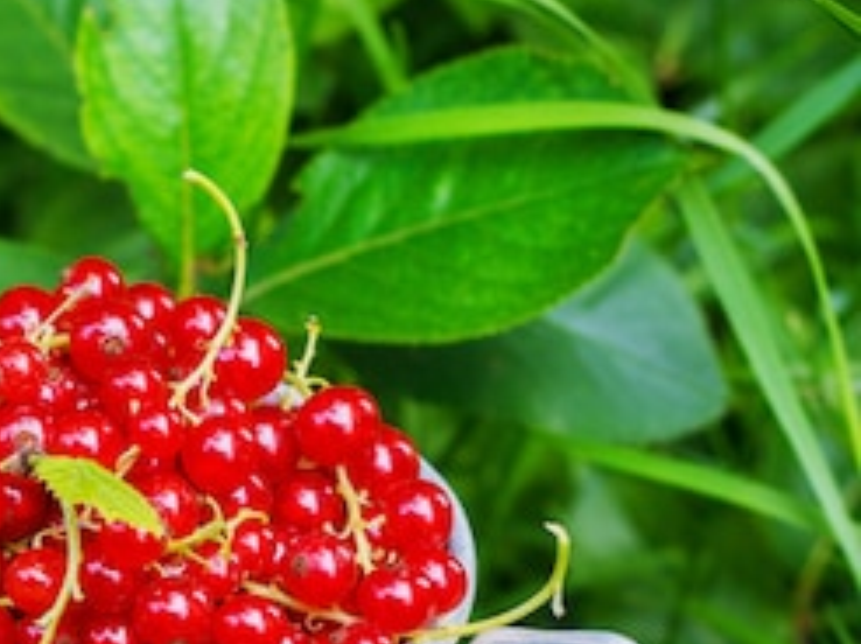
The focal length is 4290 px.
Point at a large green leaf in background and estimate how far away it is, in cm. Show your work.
Position in the image: (460, 208)
Edges: (250, 295), (652, 134)
Apparent size = √((652 - 250)² + (295 - 134)²) = 433 px
Physical size ≈ 6.3 cm
Depth = focal length × physical size / apparent size = 4290 × 6.3 / 433 = 62.4 cm
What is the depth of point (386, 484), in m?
0.528
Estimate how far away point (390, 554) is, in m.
0.527
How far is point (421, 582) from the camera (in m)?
0.517
